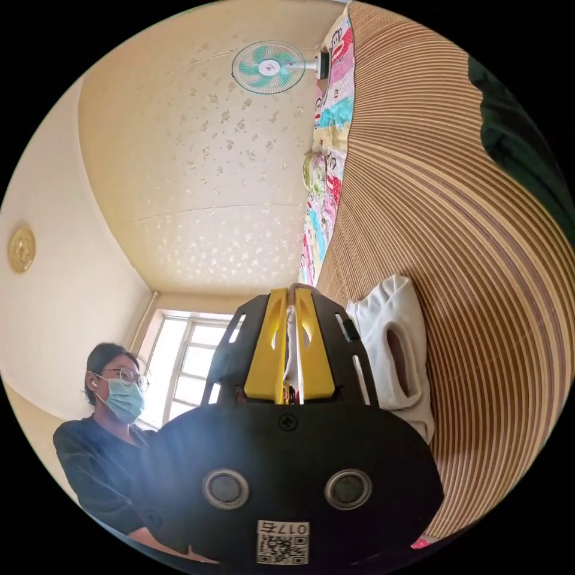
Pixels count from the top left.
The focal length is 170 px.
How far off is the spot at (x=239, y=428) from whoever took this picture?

42 mm

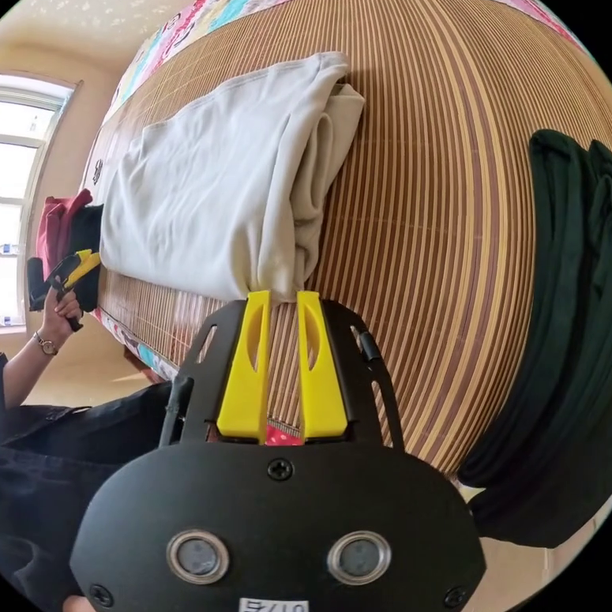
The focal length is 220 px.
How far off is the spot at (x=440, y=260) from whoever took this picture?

169 mm

